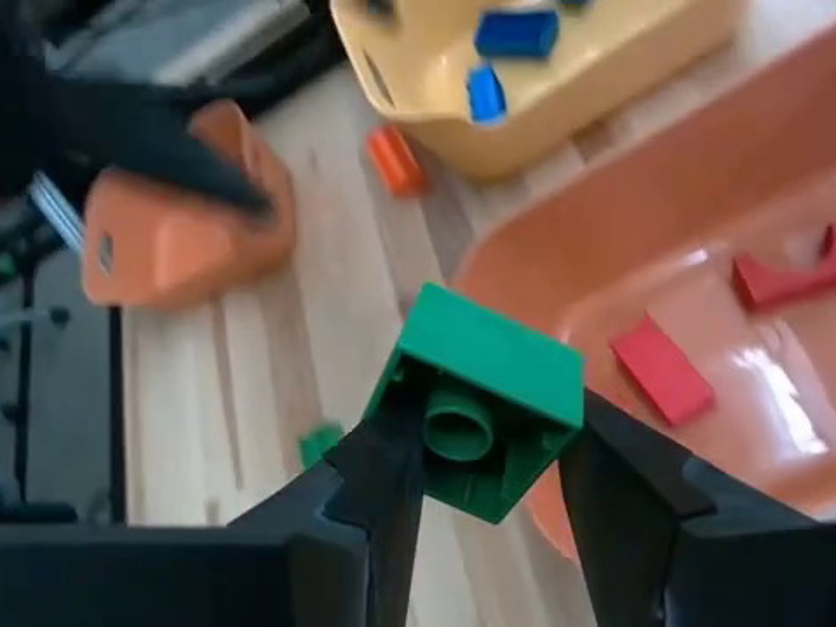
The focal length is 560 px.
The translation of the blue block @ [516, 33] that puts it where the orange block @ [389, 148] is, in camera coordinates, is 10.3 cm left, 8.1 cm down and 3.8 cm forward.
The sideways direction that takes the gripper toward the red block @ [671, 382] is right.
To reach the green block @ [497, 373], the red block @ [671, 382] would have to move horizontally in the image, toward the left.
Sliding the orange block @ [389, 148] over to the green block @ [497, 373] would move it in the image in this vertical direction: down.
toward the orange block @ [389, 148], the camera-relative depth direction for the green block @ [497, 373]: farther
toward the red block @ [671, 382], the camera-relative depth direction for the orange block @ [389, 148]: closer
